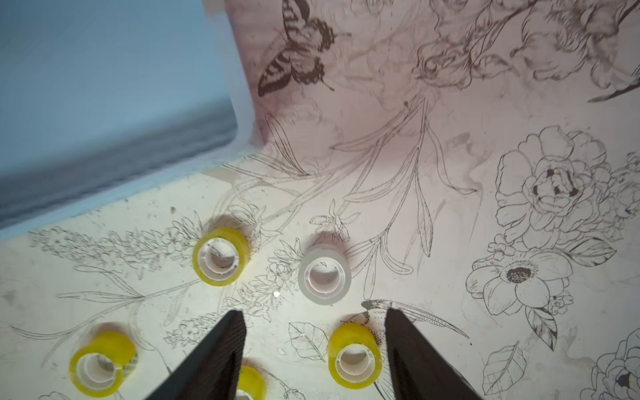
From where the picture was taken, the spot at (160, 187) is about 20.6cm away.
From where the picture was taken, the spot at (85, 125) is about 19.9cm away.
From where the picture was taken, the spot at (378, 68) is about 19.8cm away.
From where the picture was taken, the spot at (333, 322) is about 22.0cm away.
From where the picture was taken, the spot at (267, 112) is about 20.1cm away.
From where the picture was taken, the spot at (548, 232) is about 21.1cm away.
